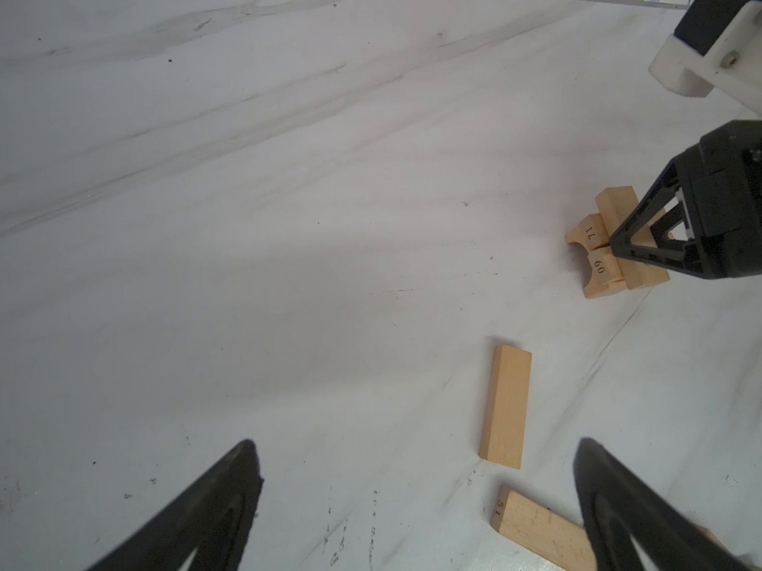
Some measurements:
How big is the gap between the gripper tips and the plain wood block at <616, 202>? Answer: I'd put it at 241 mm.
